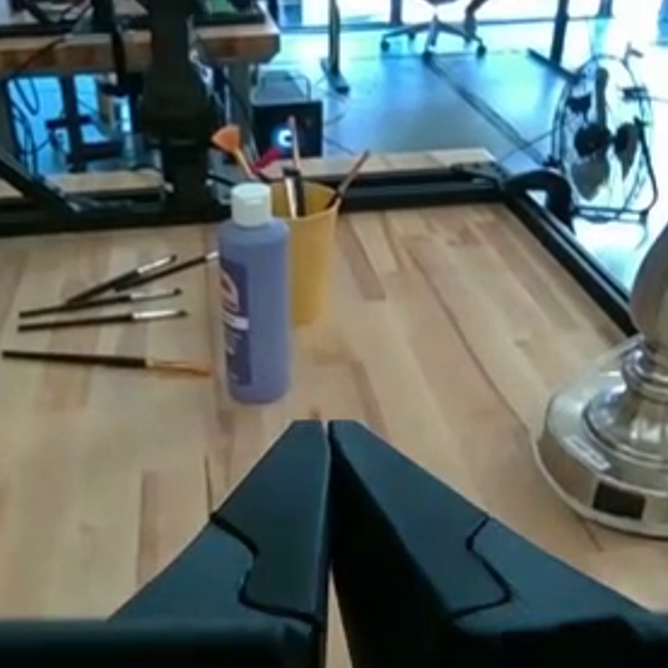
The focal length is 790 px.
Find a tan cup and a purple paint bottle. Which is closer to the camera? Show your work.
Tan cup: at (321, 215), depth ≈ 63.8 cm
Purple paint bottle: at (252, 235), depth ≈ 53.2 cm
Compare the depths: 53.2 < 63.8
Answer: purple paint bottle
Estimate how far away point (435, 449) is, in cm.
54.6
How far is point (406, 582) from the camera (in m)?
0.070
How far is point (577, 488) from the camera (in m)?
0.483
